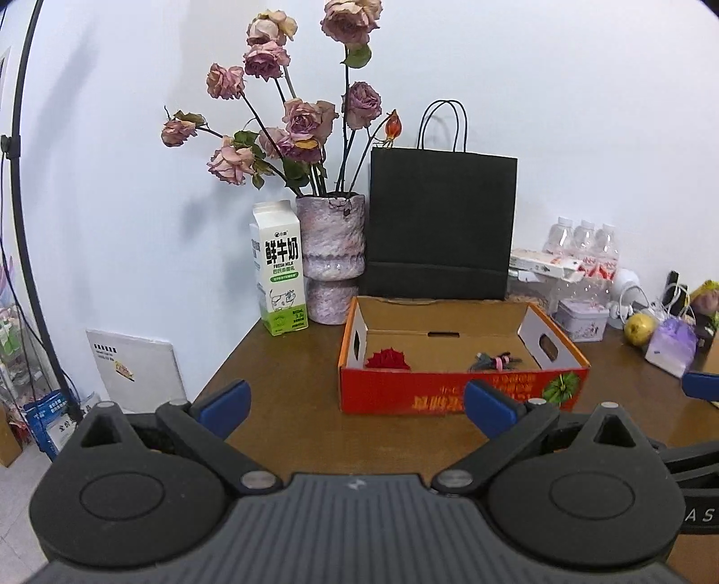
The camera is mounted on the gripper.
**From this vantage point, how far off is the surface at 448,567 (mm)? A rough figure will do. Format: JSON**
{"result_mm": 37}

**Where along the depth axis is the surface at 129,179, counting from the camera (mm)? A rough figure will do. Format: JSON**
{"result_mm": 693}

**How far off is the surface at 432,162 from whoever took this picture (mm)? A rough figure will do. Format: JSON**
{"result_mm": 520}

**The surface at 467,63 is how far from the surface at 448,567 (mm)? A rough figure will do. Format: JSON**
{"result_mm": 738}

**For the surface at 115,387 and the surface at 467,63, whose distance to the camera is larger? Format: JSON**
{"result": "surface at 115,387"}

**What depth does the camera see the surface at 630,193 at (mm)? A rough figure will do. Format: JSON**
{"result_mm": 560}

